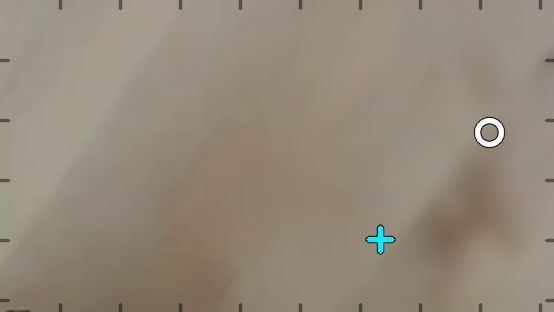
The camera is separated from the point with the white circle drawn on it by 12.4 inches.
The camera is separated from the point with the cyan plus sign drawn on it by 12.3 inches.
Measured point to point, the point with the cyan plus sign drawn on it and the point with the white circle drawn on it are 2.6 inches apart.
